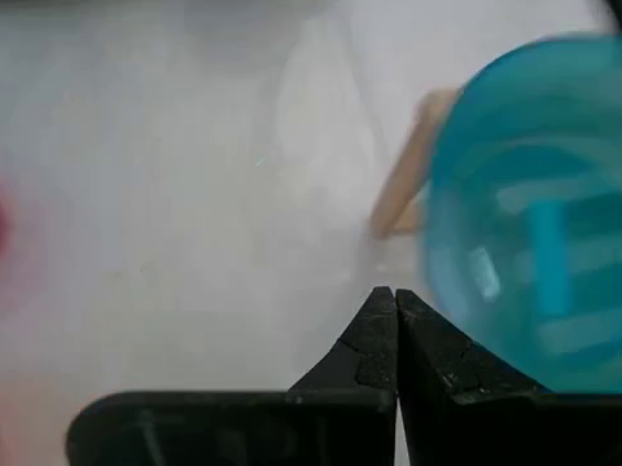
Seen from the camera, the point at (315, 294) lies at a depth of 32.7 centimeters.
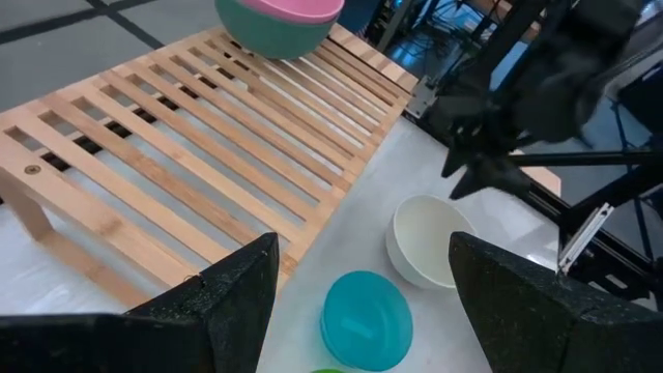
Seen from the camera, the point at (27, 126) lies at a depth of 25.4 centimeters.
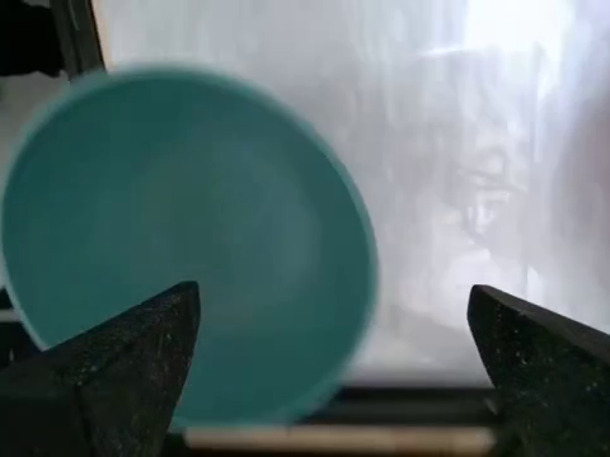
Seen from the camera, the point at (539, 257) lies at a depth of 23.6 centimeters.
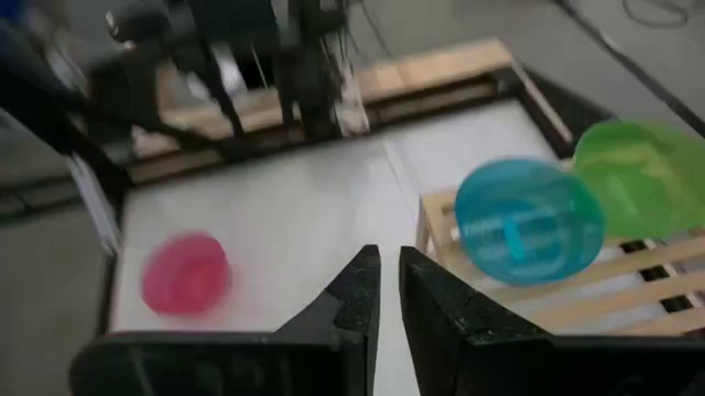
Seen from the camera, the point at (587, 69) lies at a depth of 211.6 centimeters.
